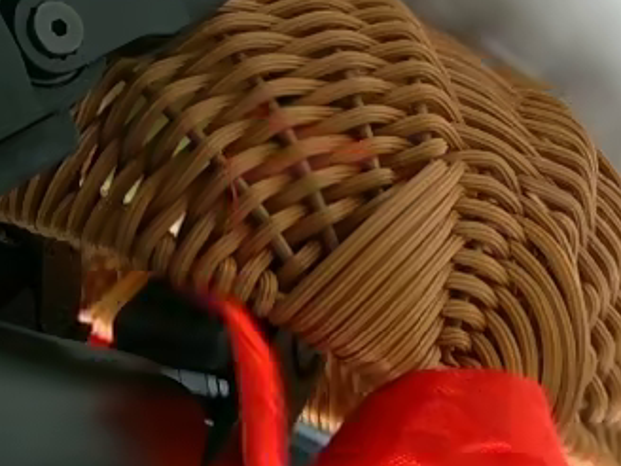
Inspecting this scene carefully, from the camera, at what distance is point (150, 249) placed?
10.5 centimetres

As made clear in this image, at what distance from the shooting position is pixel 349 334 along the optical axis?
0.356 ft

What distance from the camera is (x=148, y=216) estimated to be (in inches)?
4.16

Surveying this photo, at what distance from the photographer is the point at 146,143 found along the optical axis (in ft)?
0.344

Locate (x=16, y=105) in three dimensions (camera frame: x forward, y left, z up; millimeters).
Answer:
(75, 31, 13)

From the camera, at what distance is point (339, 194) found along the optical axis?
11.0cm

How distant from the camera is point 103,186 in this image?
10.7cm

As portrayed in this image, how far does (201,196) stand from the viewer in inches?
4.13

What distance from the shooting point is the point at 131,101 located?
10.4 cm

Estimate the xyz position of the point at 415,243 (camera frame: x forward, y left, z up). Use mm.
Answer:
(111, -15, -1)

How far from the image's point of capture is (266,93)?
0.107 m
